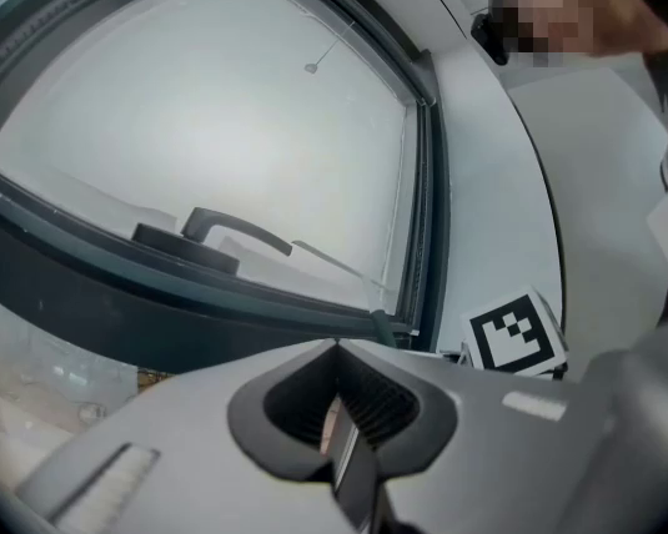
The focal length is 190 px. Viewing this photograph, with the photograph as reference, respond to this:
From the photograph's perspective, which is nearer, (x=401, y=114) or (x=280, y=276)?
(x=280, y=276)

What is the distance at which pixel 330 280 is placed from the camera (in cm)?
33.5

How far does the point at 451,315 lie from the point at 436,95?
805 millimetres

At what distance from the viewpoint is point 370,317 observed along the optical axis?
12.19 inches

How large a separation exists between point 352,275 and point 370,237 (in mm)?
97

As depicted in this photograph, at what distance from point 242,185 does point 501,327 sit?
321 millimetres

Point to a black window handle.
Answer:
[244, 227]

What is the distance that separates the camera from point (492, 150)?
364 millimetres

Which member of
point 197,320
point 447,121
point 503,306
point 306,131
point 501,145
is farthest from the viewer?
point 447,121

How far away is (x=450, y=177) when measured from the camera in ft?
1.511

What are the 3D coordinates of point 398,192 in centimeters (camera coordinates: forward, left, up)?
(47.4, -17.7, 20.2)

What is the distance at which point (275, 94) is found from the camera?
25.1cm

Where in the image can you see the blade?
(334,262)

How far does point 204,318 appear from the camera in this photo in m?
0.161

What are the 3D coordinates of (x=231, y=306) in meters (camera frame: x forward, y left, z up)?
(0.168, 0.098, -0.039)

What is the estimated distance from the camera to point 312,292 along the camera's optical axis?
1.019 ft

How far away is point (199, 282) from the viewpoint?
0.529 ft

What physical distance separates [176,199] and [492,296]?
55.5 centimetres

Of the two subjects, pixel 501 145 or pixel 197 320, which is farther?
pixel 501 145
